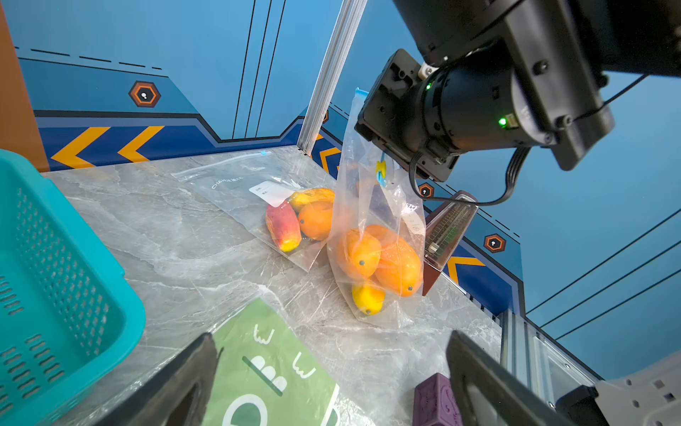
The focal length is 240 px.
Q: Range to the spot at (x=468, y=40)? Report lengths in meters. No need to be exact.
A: 0.11 meters.
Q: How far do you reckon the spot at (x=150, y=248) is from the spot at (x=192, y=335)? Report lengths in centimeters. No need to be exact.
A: 14 centimeters.
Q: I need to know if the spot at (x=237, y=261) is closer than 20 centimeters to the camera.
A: Nope.
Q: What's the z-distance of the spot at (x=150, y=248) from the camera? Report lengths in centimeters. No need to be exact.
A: 34 centimeters.
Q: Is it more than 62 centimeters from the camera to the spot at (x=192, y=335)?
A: Nope.
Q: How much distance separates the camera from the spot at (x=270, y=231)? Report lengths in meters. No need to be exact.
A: 0.45 meters.
